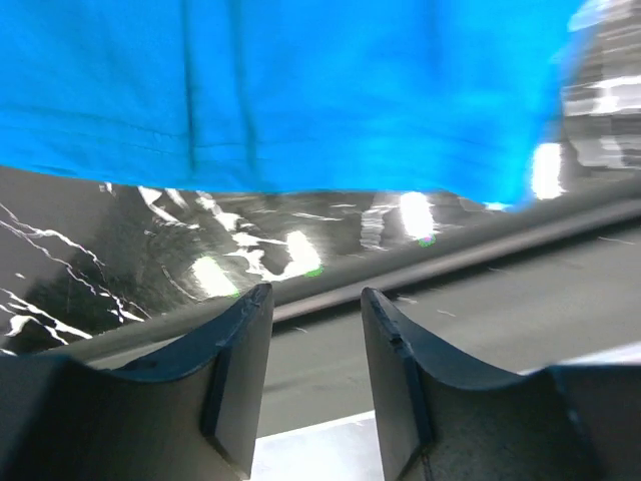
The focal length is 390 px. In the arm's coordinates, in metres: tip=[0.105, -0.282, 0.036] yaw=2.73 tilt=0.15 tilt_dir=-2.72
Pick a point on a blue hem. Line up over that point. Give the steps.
Blue hem: at (301, 89)
Spot straight below the gripper: (310, 233)
Gap right in the image ≈ -0.003 m
Gap up in the image ≈ 0.066 m
Image right, in the arm's axes = (cos(yaw), sin(yaw)) = (cos(2.73), sin(2.73)) = (-0.916, 0.400)
Image up, in the arm's axes = (-sin(yaw), cos(yaw)) = (-0.400, -0.916)
Move = gap right × image right + gap up × image up = -0.003 × (-0.916, 0.400) + 0.066 × (-0.400, -0.916) = (-0.024, -0.062) m
Target = tip + move = (0.105, -0.282) + (-0.024, -0.062) = (0.081, -0.344) m
Distance to move = √((-0.024)² + (-0.062)²) = 0.066 m
Lined up already (within 0.02 m)? 0.066 ≥ 0.02, so no
